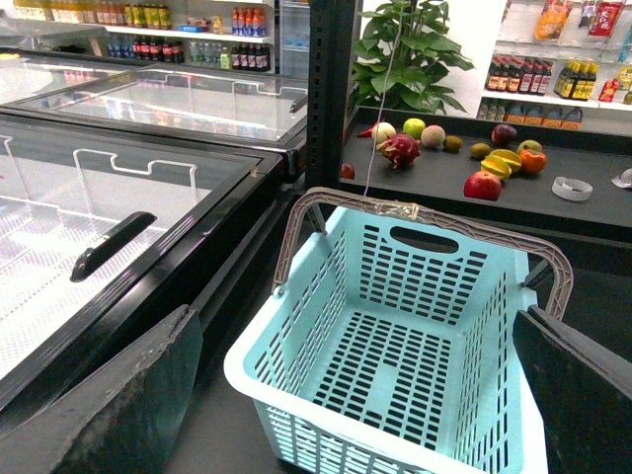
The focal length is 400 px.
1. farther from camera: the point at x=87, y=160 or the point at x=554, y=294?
The point at x=87, y=160.
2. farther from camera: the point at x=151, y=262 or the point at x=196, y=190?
The point at x=196, y=190.
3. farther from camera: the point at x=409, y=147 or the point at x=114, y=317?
The point at x=409, y=147.
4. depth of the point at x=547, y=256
40.1 cm.
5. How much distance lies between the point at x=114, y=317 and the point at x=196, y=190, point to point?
52.5 cm.
